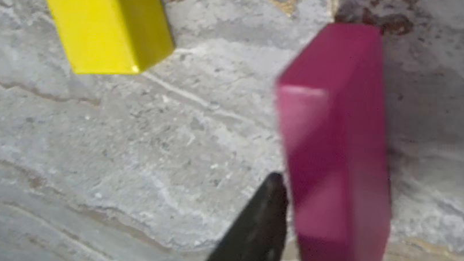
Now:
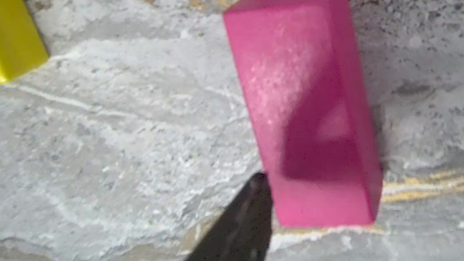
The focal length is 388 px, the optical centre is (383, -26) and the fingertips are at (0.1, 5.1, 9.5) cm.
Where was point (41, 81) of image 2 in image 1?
[163, 70]
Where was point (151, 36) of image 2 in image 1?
[282, 46]
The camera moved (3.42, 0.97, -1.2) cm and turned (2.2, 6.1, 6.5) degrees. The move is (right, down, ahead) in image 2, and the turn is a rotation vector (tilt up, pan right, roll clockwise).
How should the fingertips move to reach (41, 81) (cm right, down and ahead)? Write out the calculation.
In image 1: (163, 70)
Lens distortion: small
Without the rotation = (163, 70) rotated by (-2.2, -6.1, -6.5) degrees = (116, 122)
Parallax in x = 116 - 41 = 75 px
Pixels from centre = 116 - 383 = -267 px
Depth = (focal length * move right - pixels from centre * move ahead) / parallax = (388 * 3.42 - (-267) * (-1.2)) / 75 = (1326.96 - 320.4) / 75 = 1006.56 / 75 = 13.4 cm
Right of the camera ~ -11.8 cm
Down from the camera ~ 3.5 cm
From the fingertips = (right, down, depth) - fingertips = (-11.8, 3.5, 13.4) - (0.1, 5.1, 9.5) = (-11.9, -1.6, 3.9) cm
Is that point where the fingertips would close? no
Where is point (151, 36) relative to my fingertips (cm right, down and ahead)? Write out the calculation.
In image 1: (282, 46)
Lens distortion: small
Without the rotation = (282, 46) rotated by (-2.2, -6.1, -6.5) degrees = (246, 78)
Parallax in x = 246 - 151 = 95 px
Pixels from centre = 246 - 383 = -137 px
Depth = (focal length * move right - pixels from centre * move ahead) / parallax = (388 * 3.42 - (-137) * (-1.2)) / 95 = (1326.96 - 164.4) / 95 = 1162.56 / 95 = 12.2 cm
Right of the camera ~ -7.3 cm
Down from the camera ~ 1.8 cm
From the fingertips = (right, down, depth) - fingertips = (-7.3, 1.8, 12.2) - (0.1, 5.1, 9.5) = (-7.4, -3.3, 2.7) cm
Is that point where the fingertips would close? no
